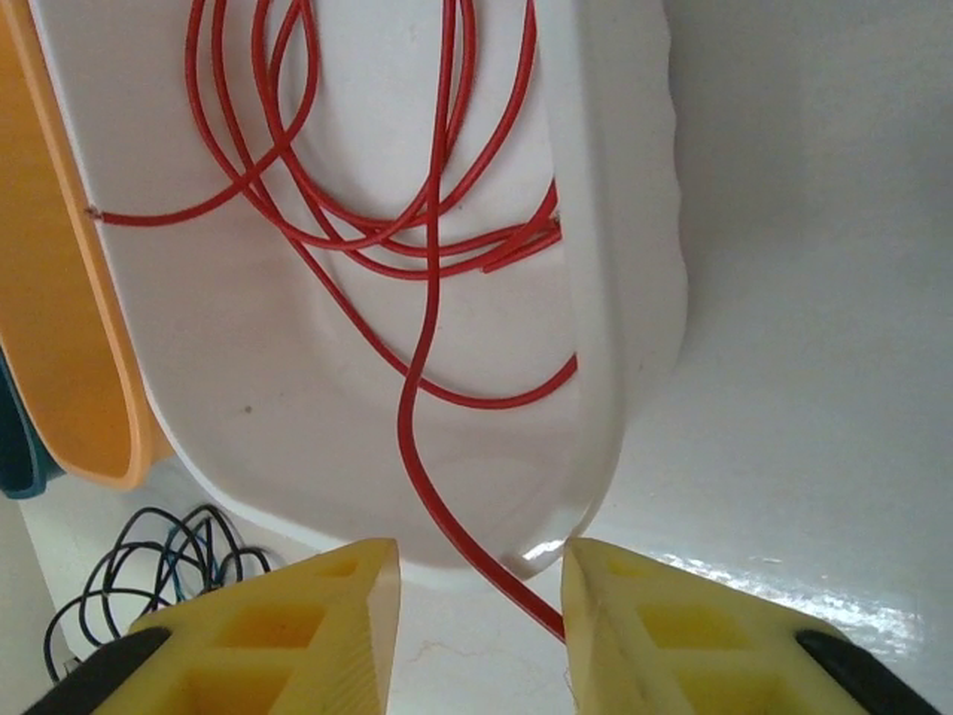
Q1. Relative position in the image: is the white plastic tub at (273, 398) right or left of the orange tray at (64, 338)?
A1. right

Q2. Is the white plastic tub at (273, 398) farther from the camera or closer to it than the orange tray at (64, 338)?
A2. closer

